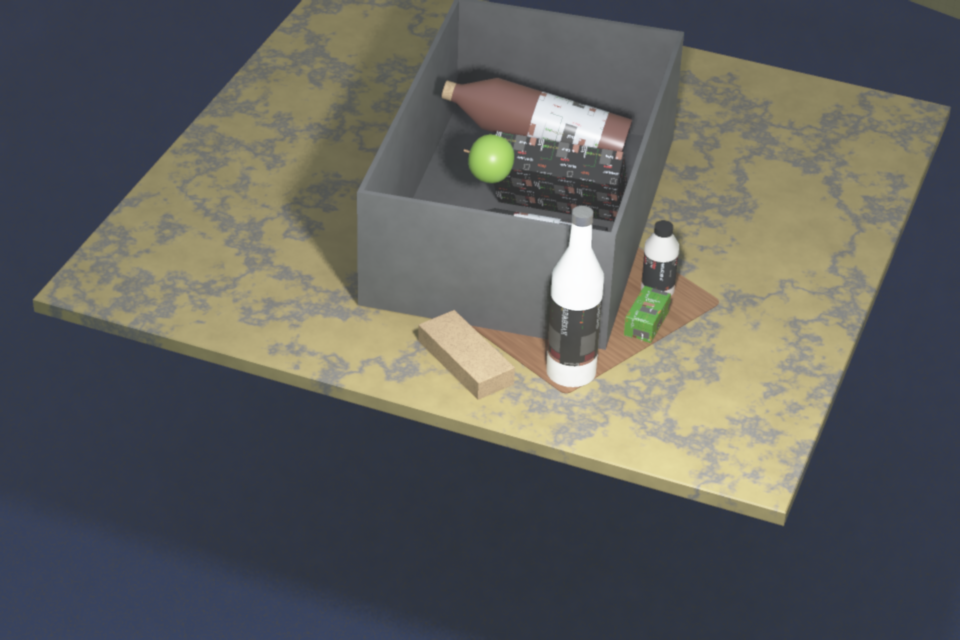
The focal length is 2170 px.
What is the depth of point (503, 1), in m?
5.787
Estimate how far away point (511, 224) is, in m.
3.260
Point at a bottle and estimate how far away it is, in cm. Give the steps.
Pixel: (537, 114)
Edges: (444, 89), (624, 145)
Span in the image = √((624 - 444)² + (145 - 89)²) = 189 px
Physical span ≈ 31.1 cm
Depth = focal length · physical span / span in the image = 2170 · 31.1 / 189 = 357.1 cm
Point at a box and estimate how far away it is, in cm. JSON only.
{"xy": [647, 314], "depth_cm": 337.5}
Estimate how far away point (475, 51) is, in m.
3.798
